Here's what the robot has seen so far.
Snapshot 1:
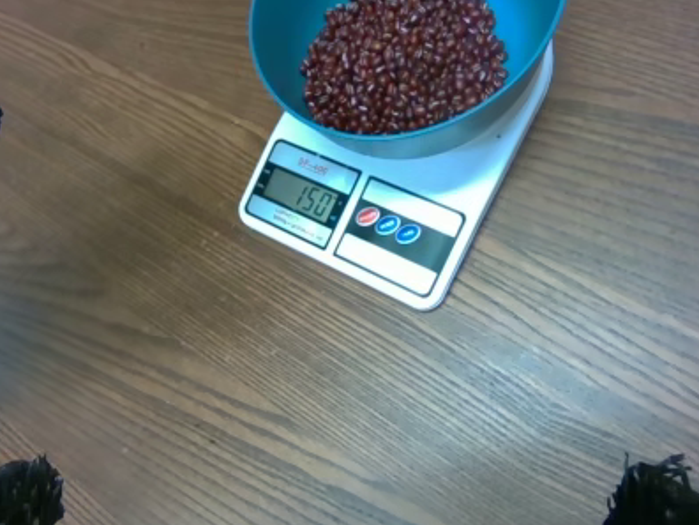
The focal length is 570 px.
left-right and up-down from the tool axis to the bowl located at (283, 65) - Left by 3.5 centimeters / up by 4.9 centimeters.
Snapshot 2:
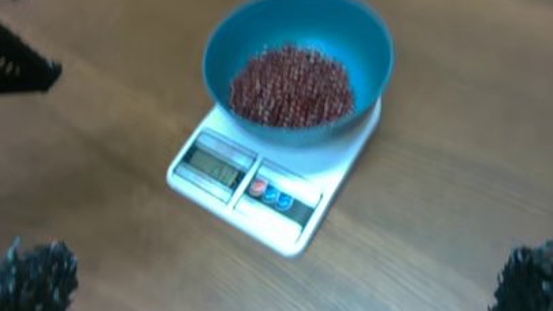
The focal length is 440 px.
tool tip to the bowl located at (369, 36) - 34.7 centimeters.
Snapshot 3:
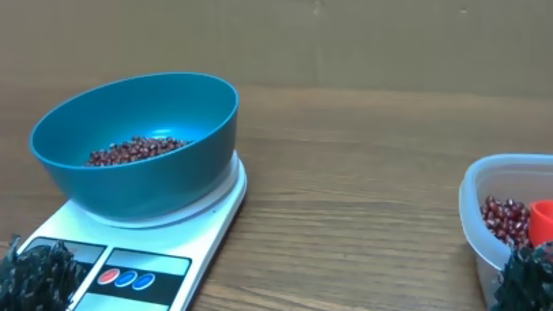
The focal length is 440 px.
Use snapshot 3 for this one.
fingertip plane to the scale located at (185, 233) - 20.2 centimeters.
